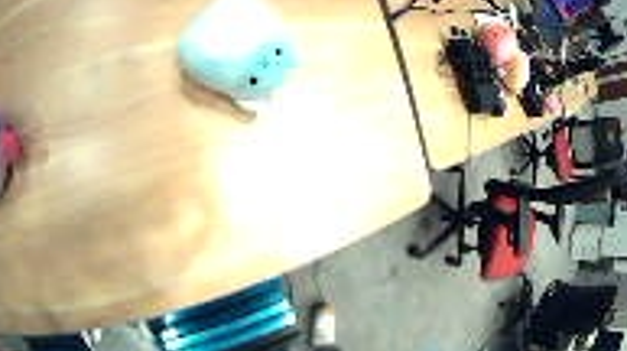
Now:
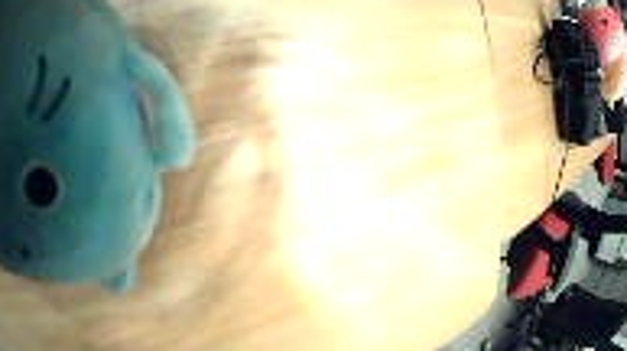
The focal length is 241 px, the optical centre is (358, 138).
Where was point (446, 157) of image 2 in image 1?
[377, 95]
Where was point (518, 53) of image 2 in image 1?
[425, 61]
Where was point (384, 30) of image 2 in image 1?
[347, 46]
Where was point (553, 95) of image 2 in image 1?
[456, 84]
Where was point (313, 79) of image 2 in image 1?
[323, 61]
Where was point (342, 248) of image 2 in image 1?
[336, 124]
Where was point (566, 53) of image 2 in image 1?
[457, 56]
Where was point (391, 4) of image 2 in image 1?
[349, 37]
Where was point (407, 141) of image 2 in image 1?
[359, 86]
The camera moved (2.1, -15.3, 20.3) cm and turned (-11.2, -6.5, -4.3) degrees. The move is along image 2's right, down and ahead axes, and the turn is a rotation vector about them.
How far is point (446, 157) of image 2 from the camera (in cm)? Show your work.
Same point in image 1: (377, 95)
Lens distortion: small
With the camera's turn undone = (377, 95) rotated by (11.2, 6.5, 4.3) degrees = (412, 46)
Parallax in y = 46 − 157 = -111 px
Pixels from centre = 46 − 138 = -92 px
Depth = (focal length × move down − pixels from centre × move ahead) / parallax = (241 × (-15.3) − (-92) × 20.3) / (-111) = (-3687.3 − (-1867.6)) / (-111) = -1819.7 / (-111) = 16.4 cm
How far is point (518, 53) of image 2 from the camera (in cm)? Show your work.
Same point in image 1: (425, 61)
Lens distortion: too large to triangulate
Depth by eye ≈ 25.8 cm
